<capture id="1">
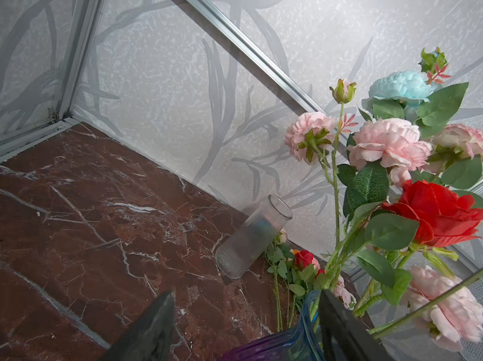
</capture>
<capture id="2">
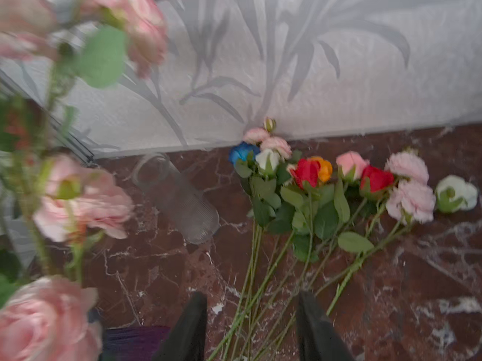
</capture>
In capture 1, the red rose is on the right.
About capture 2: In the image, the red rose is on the right.
